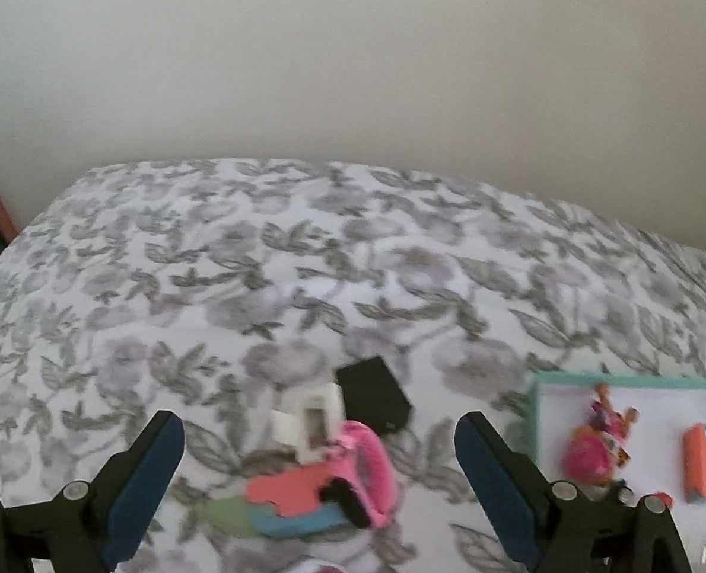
Depth to the spot at pixel (206, 485), please. Answer in inches. Format: JSON
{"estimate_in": 8}
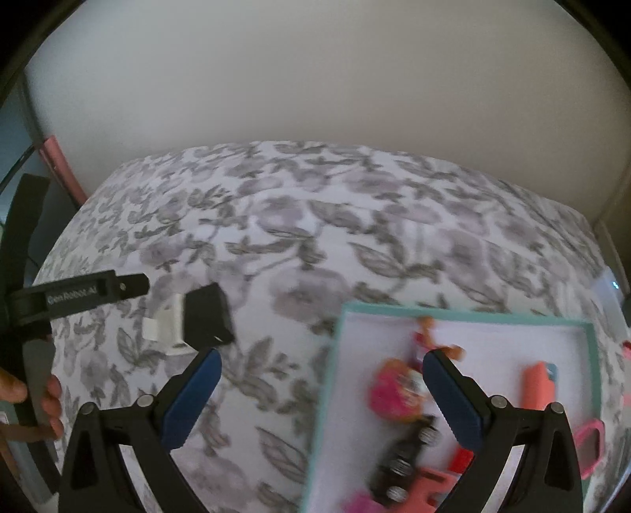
Depth to the spot at pixel (230, 86), please. Answer in inches. Format: JSON
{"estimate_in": 14}
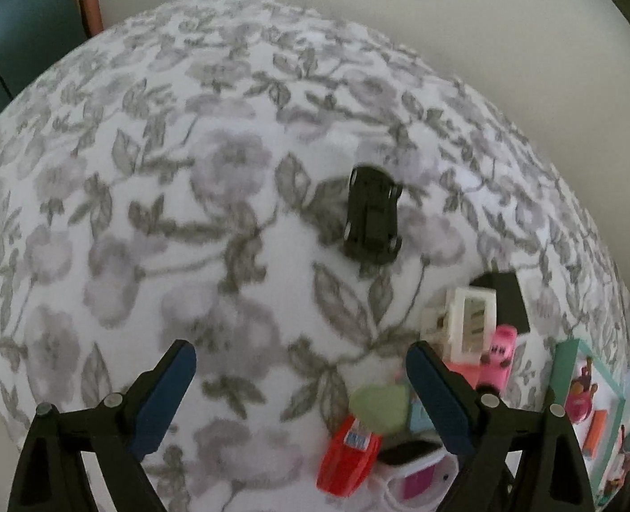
Depth to the spot at pixel (64, 282), please. Answer in inches. Format: JSON
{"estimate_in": 5}
